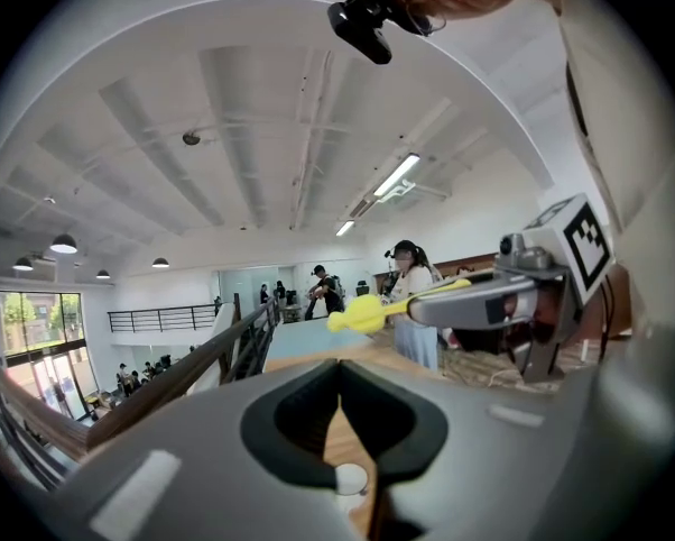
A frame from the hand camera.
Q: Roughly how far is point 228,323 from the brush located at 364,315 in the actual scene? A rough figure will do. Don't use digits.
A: Five hundred forty-four centimetres
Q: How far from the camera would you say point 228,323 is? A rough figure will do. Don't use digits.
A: Four hundred twenty-nine centimetres
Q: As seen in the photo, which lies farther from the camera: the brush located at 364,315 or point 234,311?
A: Point 234,311
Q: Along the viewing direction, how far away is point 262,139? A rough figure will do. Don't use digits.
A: Two hundred thirty-one centimetres
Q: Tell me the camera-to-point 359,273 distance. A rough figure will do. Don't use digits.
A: Six hundred fifty-eight centimetres
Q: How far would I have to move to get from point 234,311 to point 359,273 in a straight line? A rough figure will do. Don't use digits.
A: Four hundred seventy centimetres
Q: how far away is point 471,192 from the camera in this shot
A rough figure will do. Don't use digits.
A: Two hundred seventy-five centimetres
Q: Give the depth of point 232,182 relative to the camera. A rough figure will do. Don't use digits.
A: Three hundred twenty-eight centimetres
